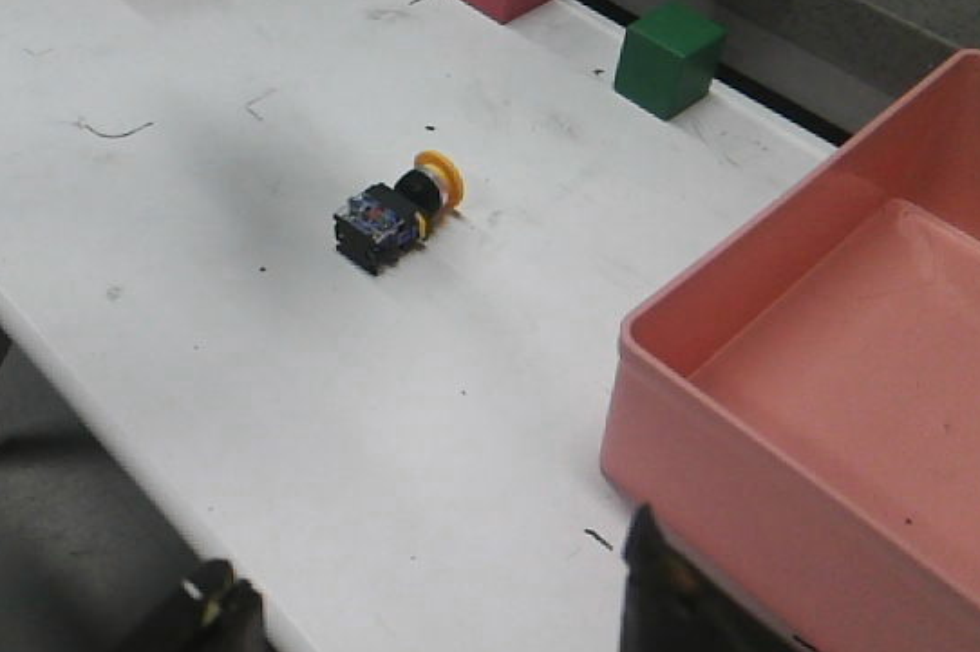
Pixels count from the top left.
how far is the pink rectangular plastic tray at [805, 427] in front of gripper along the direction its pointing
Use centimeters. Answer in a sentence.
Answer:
The axial distance from the jaws to the pink rectangular plastic tray at [805, 427] is 31.7cm.
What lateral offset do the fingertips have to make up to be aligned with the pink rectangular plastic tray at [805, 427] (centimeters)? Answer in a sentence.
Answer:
With respect to the gripper tips, the lateral displacement of the pink rectangular plastic tray at [805, 427] is 18.9cm to the right.
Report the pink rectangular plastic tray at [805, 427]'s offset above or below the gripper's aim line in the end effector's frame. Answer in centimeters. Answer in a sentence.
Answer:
In the gripper's own frame, the vertical correction needed to align with the pink rectangular plastic tray at [805, 427] is 11.2cm down.
